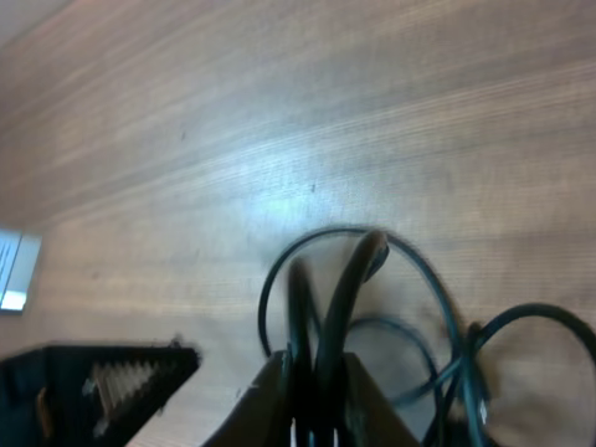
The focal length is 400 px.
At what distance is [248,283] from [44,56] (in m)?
0.447

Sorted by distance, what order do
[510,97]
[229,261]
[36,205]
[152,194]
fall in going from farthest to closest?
[36,205]
[152,194]
[229,261]
[510,97]

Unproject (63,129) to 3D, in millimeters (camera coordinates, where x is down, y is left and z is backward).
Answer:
(-117, 291, -513)

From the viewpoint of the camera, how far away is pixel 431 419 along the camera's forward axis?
0.260 m

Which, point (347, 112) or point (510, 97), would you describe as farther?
point (347, 112)

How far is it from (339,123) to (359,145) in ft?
0.081

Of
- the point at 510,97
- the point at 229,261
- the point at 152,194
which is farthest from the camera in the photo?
the point at 152,194

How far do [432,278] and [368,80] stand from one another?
14.8 centimetres

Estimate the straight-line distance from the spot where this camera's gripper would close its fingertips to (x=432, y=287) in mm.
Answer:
188

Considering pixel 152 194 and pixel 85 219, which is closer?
pixel 152 194

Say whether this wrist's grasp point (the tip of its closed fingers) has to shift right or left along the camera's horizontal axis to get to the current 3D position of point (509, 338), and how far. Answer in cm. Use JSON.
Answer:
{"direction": "right", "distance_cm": 12.4}

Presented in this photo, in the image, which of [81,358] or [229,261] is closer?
[81,358]

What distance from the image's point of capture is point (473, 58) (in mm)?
251

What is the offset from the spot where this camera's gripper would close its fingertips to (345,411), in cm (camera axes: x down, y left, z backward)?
(-0.1, -0.4, 2.3)

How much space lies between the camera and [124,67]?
0.448 meters

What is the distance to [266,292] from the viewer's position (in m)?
0.336

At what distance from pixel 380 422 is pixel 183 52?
0.410 metres

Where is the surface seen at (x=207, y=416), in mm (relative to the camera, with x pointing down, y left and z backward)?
(176, 81, -369)

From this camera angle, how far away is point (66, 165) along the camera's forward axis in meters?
0.508

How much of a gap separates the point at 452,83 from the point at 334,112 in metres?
0.087

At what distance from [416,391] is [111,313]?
13.39 inches

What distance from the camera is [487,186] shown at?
0.245 m

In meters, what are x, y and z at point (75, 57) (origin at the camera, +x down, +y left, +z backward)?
(-0.204, 0.273, -0.504)

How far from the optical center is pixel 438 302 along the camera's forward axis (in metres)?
0.259

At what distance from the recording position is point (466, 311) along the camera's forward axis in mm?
250

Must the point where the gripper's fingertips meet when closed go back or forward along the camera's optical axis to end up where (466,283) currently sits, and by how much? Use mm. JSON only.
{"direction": "forward", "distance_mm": 156}

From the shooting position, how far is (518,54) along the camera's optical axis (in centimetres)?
23.6
